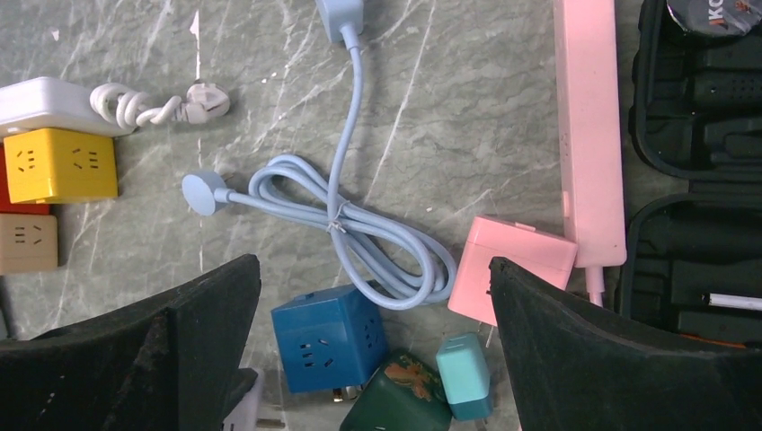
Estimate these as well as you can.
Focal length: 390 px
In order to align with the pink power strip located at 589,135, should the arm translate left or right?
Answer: right
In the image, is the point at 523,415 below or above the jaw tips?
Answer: below
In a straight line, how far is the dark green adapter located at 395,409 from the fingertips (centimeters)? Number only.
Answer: 14
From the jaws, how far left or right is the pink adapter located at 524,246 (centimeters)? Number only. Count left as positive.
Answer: -8
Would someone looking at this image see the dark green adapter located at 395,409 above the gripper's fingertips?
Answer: no
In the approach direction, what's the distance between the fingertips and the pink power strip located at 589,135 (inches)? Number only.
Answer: 4
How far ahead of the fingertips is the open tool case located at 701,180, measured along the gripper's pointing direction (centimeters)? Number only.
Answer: 8
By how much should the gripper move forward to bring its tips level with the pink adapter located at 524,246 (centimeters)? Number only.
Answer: 5
